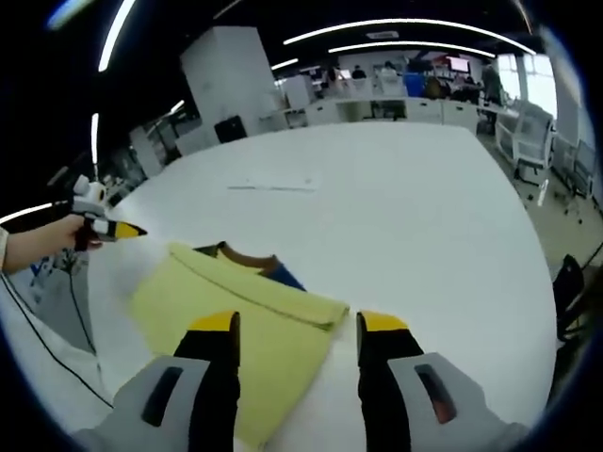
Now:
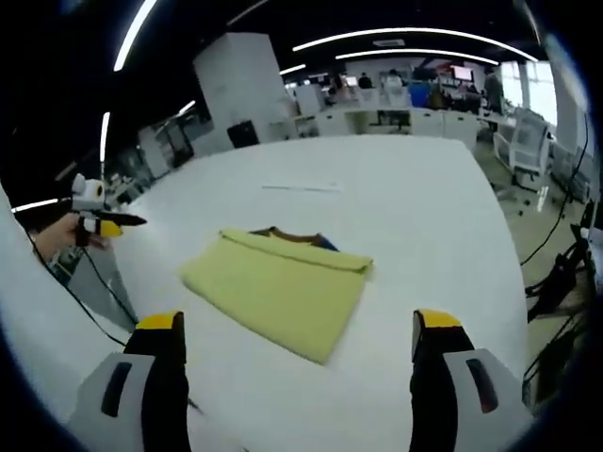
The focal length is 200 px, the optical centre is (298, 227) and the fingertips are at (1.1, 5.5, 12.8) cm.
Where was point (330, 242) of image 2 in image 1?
[286, 269]
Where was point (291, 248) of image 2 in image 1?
[235, 277]
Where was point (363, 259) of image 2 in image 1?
[331, 307]
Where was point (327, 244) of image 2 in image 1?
[283, 272]
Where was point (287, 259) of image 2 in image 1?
[229, 293]
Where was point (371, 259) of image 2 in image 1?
[346, 307]
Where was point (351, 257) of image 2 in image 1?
[314, 301]
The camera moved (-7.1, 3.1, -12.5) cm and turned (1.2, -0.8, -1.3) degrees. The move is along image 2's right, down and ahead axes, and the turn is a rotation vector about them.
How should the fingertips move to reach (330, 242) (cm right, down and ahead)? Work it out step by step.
Same point in image 1: (286, 269)
Lens distortion: small
Without the rotation = (286, 269) rotated by (-1.2, 0.8, 1.3) degrees = (288, 273)
Parallax in x = 288 - 330 = -42 px
Pixels from centre = 288 - 298 = -10 px
Depth = (focal length * move right - pixels from centre * move ahead) / parallax = (200 * (-7.1) - (-10) * (-12.5)) / (-42) = (-1420 - 125) / (-42) = -1545 / (-42) = 36.8 cm
Right of the camera = (x - centre x) * depth / focal length = (330 - 298) * 36.8 / 200 = 5.9 cm
Down from the camera = (y - centre y) * depth / focal length = (242 - 227) * 36.8 / 200 = 2.8 cm
Offset = (right, down, depth) - fingertips = (5.9, 2.8, 36.8) - (1.1, 5.5, 12.8) = (4.8, -2.7, 24.0) cm
Is that point where the fingertips would close? no
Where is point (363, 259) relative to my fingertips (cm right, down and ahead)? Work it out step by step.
Same point in image 1: (331, 307)
Lens distortion: small
Without the rotation = (331, 307) rotated by (-1.2, 0.8, 1.3) degrees = (332, 313)
Parallax in y = 313 - 259 = 54 px
Pixels from centre = 313 - 227 = 86 px
Depth = (focal length * move down - pixels from centre * move ahead) / parallax = (200 * 3.1 - 86 * (-12.5)) / 54 = (620 - (-1075)) / 54 = 1695 / 54 = 31.4 cm
Right of the camera ~ 10.6 cm
Down from the camera ~ 5.3 cm
Offset = (right, down, depth) - fingertips = (10.6, 5.3, 31.4) - (1.1, 5.5, 12.8) = (9.5, -0.2, 18.6) cm
Is that point where the fingertips would close? no
